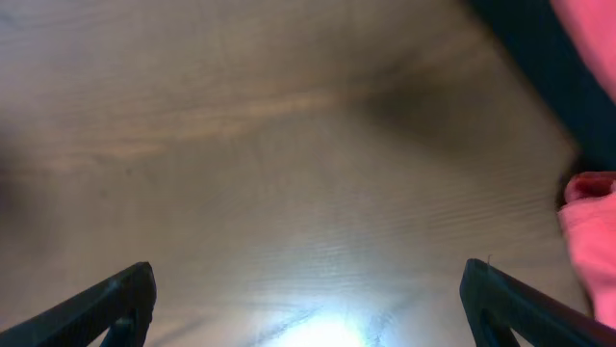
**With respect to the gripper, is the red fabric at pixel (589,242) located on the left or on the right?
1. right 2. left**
1

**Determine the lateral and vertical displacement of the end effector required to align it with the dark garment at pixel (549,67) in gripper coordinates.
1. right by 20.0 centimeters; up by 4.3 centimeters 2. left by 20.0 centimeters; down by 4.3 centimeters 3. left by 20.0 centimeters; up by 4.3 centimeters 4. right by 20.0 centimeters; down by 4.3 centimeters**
1

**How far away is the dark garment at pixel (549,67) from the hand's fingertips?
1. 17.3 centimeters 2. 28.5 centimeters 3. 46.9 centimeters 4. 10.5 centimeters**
2

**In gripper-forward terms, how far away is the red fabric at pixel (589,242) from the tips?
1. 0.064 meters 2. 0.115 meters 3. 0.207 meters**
2

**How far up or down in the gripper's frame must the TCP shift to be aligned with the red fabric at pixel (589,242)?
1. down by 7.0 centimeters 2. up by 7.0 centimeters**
1

